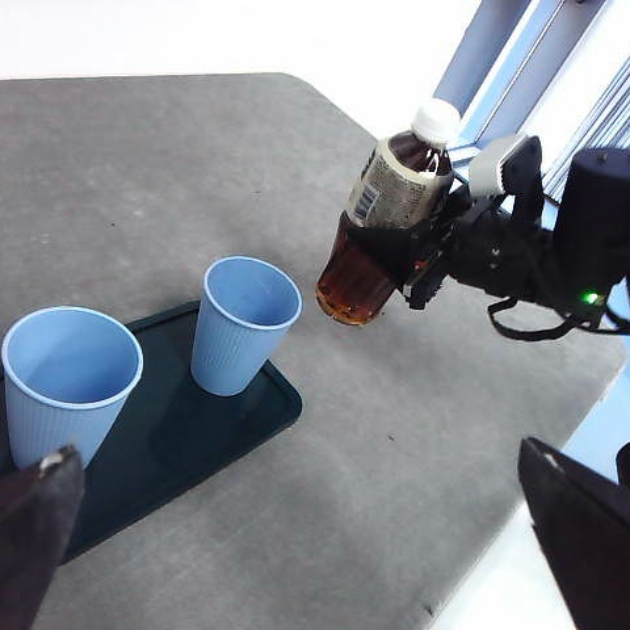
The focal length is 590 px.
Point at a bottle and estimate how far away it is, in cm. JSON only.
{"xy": [404, 183], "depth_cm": 48.3}
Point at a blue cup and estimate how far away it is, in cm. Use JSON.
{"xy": [250, 305], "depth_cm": 53.4}
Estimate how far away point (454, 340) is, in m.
0.74
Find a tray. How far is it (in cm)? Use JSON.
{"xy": [177, 433], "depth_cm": 49.4}
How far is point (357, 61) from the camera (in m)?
1.30
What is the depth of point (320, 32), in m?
1.14
